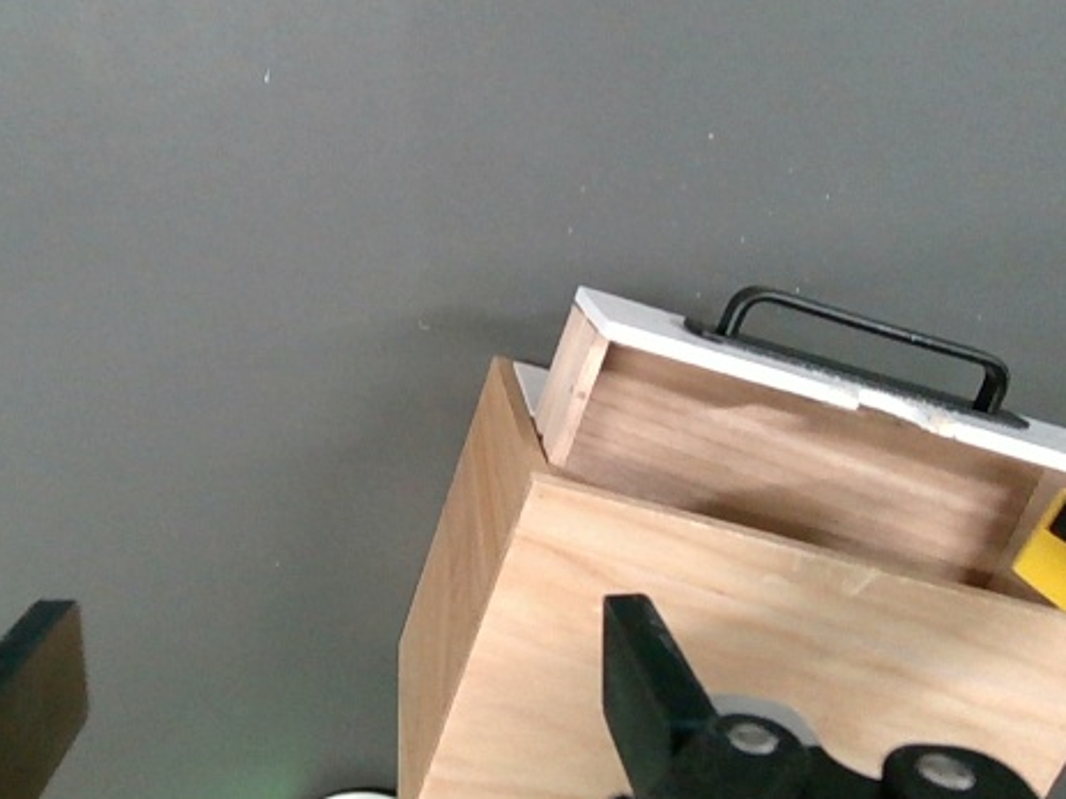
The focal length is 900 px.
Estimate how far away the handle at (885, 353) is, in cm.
51.5
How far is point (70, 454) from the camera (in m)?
0.68
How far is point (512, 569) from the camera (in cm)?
46.8
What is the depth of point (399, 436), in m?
0.68
